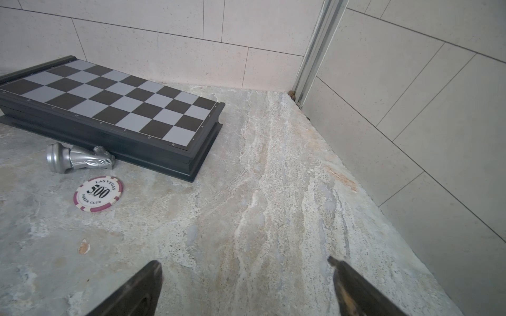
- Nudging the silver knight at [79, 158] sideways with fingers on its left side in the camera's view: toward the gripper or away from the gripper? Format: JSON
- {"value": "toward the gripper"}
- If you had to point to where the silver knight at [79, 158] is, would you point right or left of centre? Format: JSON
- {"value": "left"}
